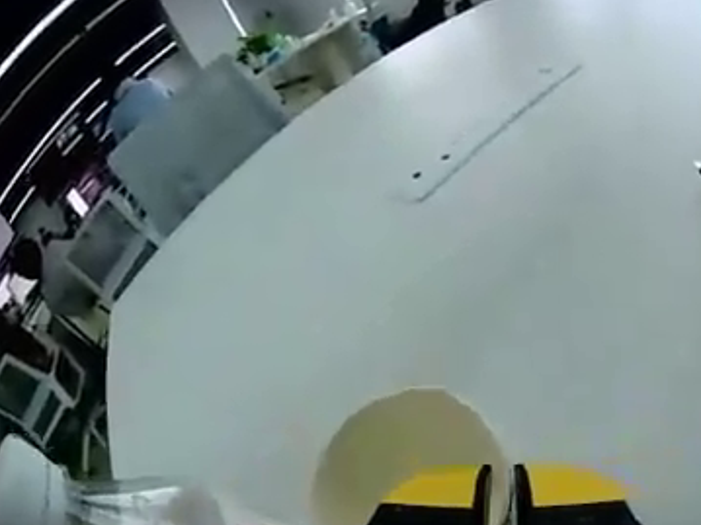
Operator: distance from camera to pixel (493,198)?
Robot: Around 31.3 cm.
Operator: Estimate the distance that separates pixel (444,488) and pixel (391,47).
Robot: Around 265.3 cm.
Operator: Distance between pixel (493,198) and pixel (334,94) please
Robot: Around 65.4 cm.
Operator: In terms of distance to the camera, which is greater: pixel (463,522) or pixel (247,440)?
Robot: Pixel (247,440).
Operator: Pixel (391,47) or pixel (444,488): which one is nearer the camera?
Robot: Pixel (444,488).
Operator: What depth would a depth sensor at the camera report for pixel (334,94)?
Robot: Around 86.3 cm.
